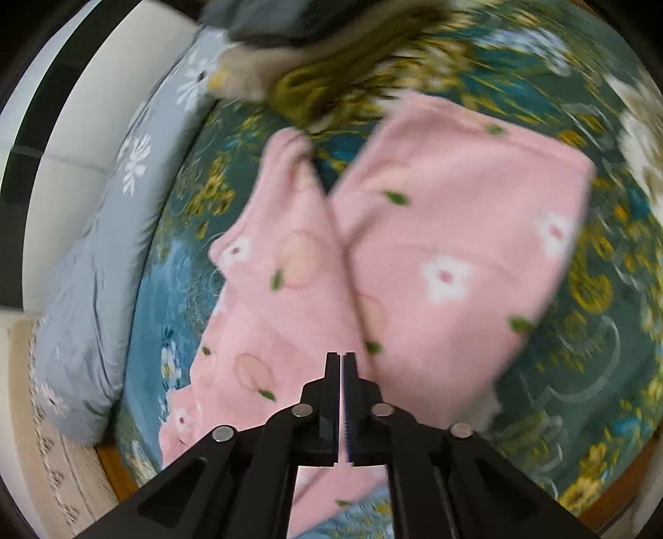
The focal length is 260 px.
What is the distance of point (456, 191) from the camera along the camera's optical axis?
0.16 m

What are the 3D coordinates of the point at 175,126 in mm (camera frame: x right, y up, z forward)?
(-319, 328, 357)

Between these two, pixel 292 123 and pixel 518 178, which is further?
pixel 292 123

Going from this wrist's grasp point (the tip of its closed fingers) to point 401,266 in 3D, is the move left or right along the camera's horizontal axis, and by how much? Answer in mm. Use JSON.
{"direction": "right", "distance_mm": 46}

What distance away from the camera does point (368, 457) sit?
6.5 cm

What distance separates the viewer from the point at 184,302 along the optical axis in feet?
1.16

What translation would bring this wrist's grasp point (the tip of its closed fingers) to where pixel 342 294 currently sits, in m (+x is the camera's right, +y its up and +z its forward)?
(0.004, 0.034, 0.056)

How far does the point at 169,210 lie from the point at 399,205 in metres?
0.45

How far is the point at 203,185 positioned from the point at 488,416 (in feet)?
1.55

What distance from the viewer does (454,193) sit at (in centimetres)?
15.8

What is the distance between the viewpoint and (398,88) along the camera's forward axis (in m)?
0.20

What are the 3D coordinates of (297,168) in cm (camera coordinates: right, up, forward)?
(-3.5, 11.4, 21.7)

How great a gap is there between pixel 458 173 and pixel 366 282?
0.11 m

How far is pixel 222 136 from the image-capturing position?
0.34m

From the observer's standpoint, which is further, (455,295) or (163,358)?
(163,358)

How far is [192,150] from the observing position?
38.8 centimetres

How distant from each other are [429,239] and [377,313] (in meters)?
0.07

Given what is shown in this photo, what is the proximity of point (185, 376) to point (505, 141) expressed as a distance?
50.6 cm

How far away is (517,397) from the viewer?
148mm

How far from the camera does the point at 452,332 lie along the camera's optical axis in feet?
0.50

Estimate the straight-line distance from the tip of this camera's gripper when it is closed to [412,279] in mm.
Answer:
82

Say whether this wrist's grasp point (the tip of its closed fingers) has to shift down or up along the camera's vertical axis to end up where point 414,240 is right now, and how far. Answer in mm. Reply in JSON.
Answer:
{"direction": "up", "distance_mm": 72}

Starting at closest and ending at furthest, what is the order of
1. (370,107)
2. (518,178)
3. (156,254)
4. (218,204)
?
(518,178) < (370,107) < (218,204) < (156,254)

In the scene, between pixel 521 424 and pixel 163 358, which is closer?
pixel 521 424

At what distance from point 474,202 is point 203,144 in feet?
1.50

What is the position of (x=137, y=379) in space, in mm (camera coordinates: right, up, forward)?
(-504, -229, 478)

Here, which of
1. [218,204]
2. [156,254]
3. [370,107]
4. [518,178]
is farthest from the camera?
[156,254]
